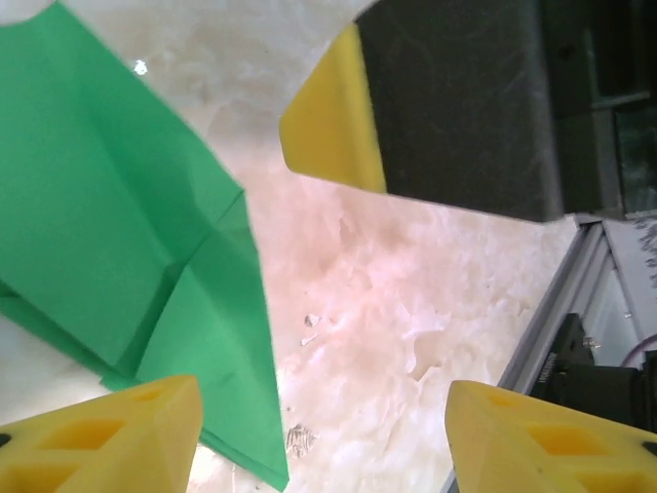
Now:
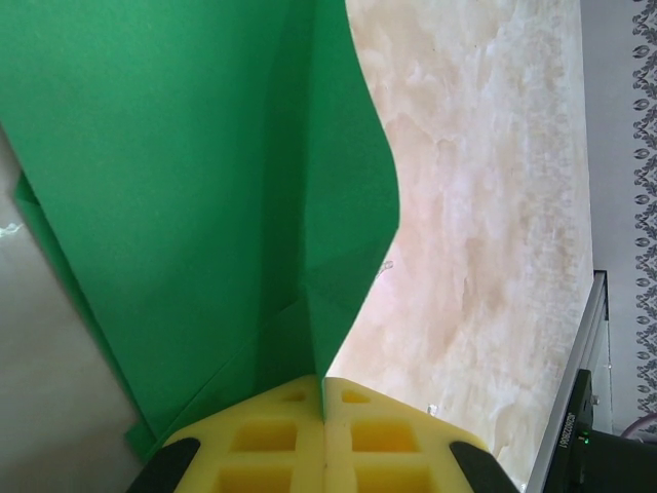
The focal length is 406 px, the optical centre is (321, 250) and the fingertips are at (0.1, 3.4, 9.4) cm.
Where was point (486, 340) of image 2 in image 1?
[384, 271]
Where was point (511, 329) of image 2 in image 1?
[425, 264]
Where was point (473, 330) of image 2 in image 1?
[362, 260]
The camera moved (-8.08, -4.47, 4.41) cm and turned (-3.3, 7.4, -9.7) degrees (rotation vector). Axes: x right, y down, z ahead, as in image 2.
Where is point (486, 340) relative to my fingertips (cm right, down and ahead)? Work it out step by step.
Same point in image 1: (384, 271)
Lens distortion: small
Corrected for the turn = (384, 271) rotated by (3.3, -7.4, 9.7) degrees = (329, 253)
Parallax in x = 329 − 486 = -157 px
Pixels from centre = 329 − 321 = 8 px
Depth = (focal length × move right − pixels from centre × move ahead) / parallax = (406 × (-8.08) − 8 × 4.41) / (-157) = (-3280.48 − 35.28) / (-157) = -3315.76 / (-157) = 21.1 cm
Right of the camera = (x − centre x) × depth / focal length = (486 − 321) × 21.1 / 406 = 8.6 cm
Down from the camera = (y − centre y) × depth / focal length = (340 − 250) × 21.1 / 406 = 4.7 cm
Offset = (right, down, depth) − fingertips = (8.6, 4.7, 21.1) − (0.1, 3.4, 9.4) = (8.5, 1.3, 11.7) cm
If I closed now, would that point be between the fingertips? no
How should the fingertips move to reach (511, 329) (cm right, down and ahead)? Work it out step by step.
Same point in image 1: (425, 264)
Lens distortion: small
Corrected for the turn = (425, 264) rotated by (3.3, -7.4, 9.7) degrees = (369, 253)
Parallax in x = 369 − 511 = -142 px
Pixels from centre = 369 − 321 = 48 px
Depth = (focal length × move right − pixels from centre × move ahead) / parallax = (406 × (-8.08) − 48 × 4.41) / (-142) = (-3280.48 − 211.68) / (-142) = -3492.16 / (-142) = 24.6 cm
Right of the camera = (x − centre x) × depth / focal length = (511 − 321) × 24.6 / 406 = 11.5 cm
Down from the camera = (y − centre y) × depth / focal length = (329 − 250) × 24.6 / 406 = 4.8 cm
Offset = (right, down, depth) − fingertips = (11.5, 4.8, 24.6) − (0.1, 3.4, 9.4) = (11.4, 1.4, 15.2) cm
If I closed now, would that point be between the fingertips? no
